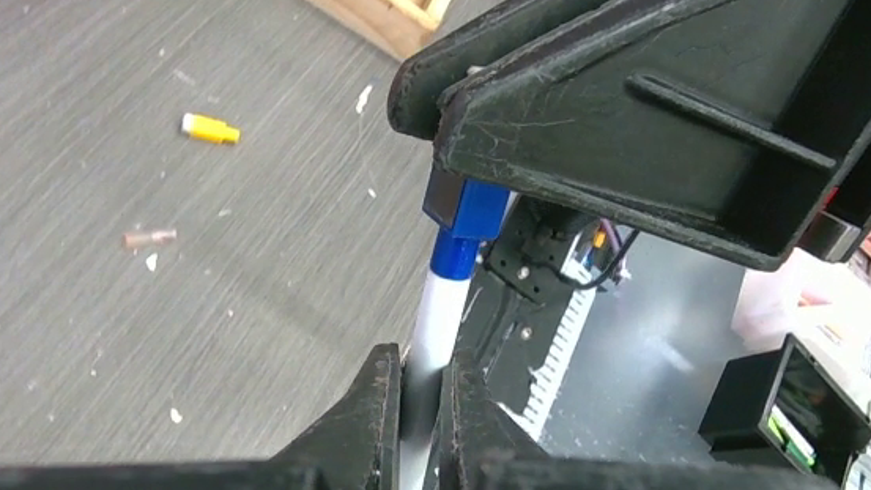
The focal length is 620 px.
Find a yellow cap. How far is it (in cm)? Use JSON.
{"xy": [197, 126], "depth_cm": 45.7}
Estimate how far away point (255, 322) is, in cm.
44.5
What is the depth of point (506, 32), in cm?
11.7
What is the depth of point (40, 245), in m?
0.395
